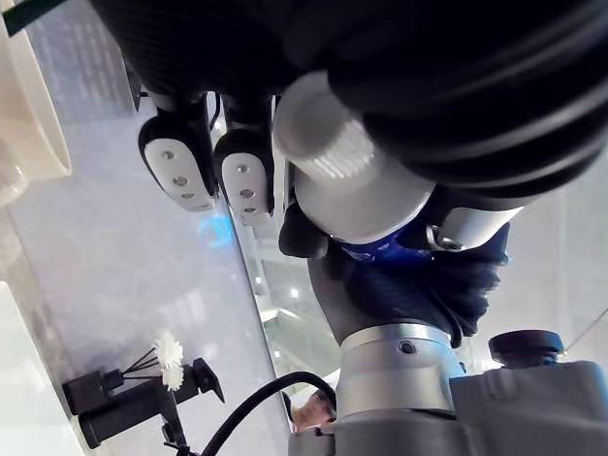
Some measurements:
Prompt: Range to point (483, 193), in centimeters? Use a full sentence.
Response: From the lens, point (483, 193) is about 6.6 cm away.

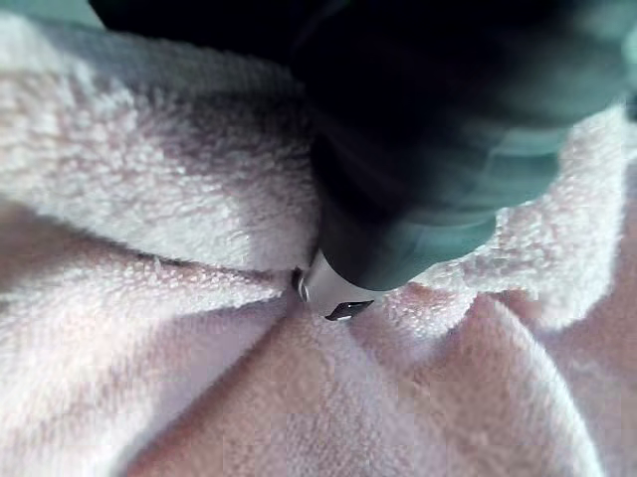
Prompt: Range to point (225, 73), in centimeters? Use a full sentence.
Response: From the lens, point (225, 73) is about 8.3 cm away.

